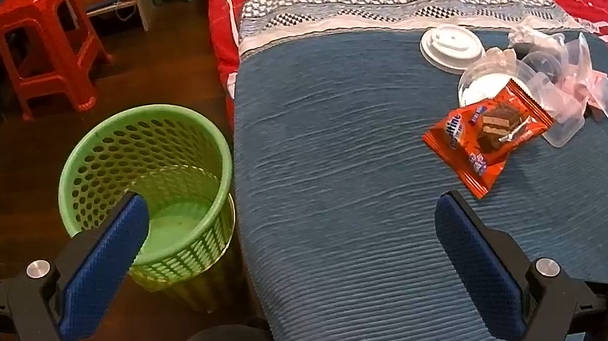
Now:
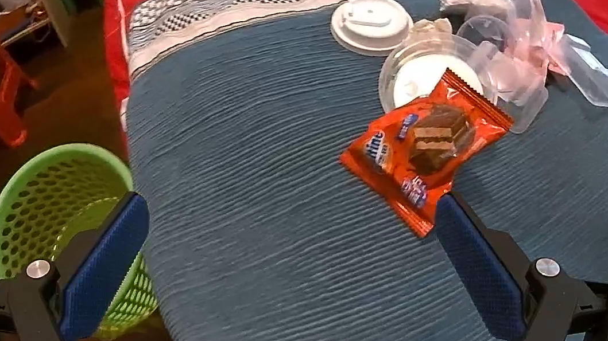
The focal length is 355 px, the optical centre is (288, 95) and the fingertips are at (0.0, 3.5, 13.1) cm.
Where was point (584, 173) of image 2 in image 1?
[606, 186]
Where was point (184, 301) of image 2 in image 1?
[276, 231]
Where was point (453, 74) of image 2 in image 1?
[515, 84]
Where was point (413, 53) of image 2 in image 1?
[484, 70]
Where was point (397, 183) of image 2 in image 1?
[466, 153]
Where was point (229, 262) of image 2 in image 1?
[323, 203]
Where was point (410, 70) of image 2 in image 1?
[480, 83]
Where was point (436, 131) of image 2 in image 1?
[499, 121]
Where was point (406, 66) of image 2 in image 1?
[478, 80]
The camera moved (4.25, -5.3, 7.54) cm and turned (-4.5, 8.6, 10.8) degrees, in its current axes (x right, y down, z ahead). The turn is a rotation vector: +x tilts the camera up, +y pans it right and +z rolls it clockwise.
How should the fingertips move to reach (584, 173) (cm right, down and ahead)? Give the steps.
In image 1: (606, 186)
Lens distortion: too large to triangulate
Estimated depth ≈ 21.4 cm
Right of the camera ≈ 24.8 cm
Down from the camera ≈ 6.6 cm
Offset = (right, down, depth) − fingertips = (24.8, 6.6, 21.4) − (0.0, 3.5, 13.1) = (24.8, 3.1, 8.3) cm
Between the fingers? no
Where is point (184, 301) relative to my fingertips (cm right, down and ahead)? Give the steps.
In image 1: (276, 231)
Lens distortion: too large to triangulate
Estimated depth ≈ 22.0 cm
Right of the camera ≈ -7.7 cm
Down from the camera ≈ 15.1 cm
Offset = (right, down, depth) − fingertips = (-7.7, 15.1, 22.0) − (0.0, 3.5, 13.1) = (-7.7, 11.6, 8.9) cm
Between the fingers? no
